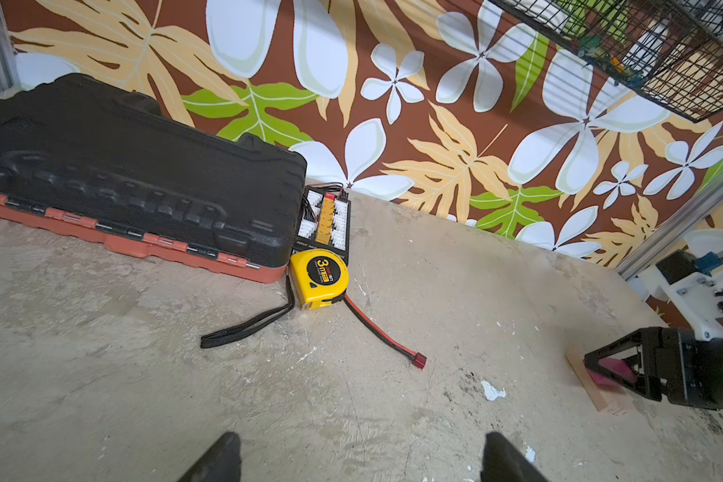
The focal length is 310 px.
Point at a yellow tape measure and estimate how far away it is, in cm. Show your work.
Position in the image: (319, 273)
Edges: (313, 249), (326, 305)
Size in the image = sqrt((326 - 313)**2 + (305 - 249)**2) = 57 px
Real size ~ 5.8 cm
Depth = focal length * real size / size in the image = 310 * 5.8 / 57 = 31.5 cm
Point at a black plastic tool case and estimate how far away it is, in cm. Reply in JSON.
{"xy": [72, 159], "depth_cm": 24.9}
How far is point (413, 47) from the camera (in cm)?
43.7
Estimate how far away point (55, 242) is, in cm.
26.0
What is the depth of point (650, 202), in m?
0.67
